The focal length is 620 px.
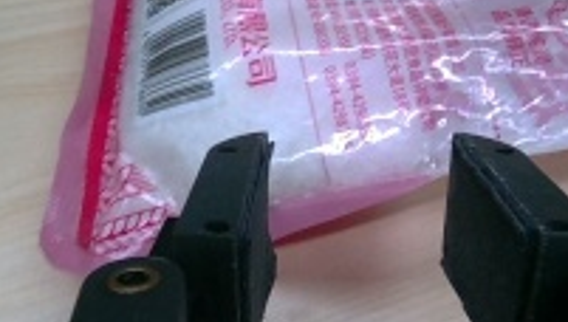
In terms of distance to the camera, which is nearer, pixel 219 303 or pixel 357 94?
pixel 219 303

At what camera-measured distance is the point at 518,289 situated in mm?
80

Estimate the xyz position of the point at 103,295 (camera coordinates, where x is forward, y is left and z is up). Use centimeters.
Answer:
(7.2, 2.1, -1.6)

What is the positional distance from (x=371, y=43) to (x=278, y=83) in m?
0.026

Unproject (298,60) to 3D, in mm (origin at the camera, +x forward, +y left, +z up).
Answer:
(160, -4, 26)

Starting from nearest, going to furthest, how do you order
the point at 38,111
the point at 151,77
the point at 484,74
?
the point at 484,74
the point at 151,77
the point at 38,111

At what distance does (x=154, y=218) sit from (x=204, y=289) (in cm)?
8.4

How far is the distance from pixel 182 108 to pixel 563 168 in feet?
0.389

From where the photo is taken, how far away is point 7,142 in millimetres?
193

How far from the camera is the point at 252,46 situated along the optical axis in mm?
164

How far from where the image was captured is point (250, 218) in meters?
0.087

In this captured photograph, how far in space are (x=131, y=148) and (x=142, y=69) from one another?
0.024 metres

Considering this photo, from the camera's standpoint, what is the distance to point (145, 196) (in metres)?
0.162

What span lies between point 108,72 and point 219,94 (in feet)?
0.143

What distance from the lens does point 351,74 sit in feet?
0.514

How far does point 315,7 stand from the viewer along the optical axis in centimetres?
17.2

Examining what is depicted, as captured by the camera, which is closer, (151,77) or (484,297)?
(484,297)

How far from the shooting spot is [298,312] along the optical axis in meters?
0.160

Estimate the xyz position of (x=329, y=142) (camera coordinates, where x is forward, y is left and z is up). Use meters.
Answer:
(0.154, -0.012, 0.004)

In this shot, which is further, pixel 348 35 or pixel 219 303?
pixel 348 35

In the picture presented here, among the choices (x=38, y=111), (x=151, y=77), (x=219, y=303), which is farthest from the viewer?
(x=38, y=111)

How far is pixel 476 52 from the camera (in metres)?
0.153

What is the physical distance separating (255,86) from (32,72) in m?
0.092
